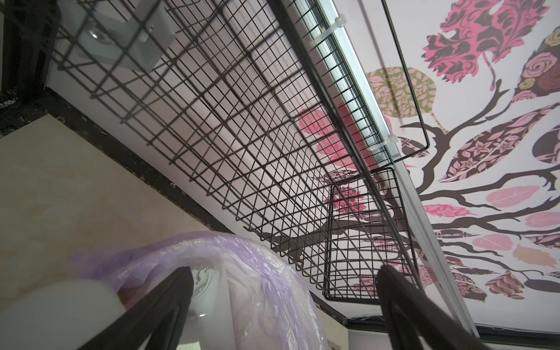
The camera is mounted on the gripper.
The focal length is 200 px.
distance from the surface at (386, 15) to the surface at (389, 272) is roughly 21 centimetres
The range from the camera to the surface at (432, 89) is 23 centimetres.
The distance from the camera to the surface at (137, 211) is 37 centimetres.
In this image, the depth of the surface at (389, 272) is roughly 9 centimetres.
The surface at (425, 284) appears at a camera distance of 57 centimetres.
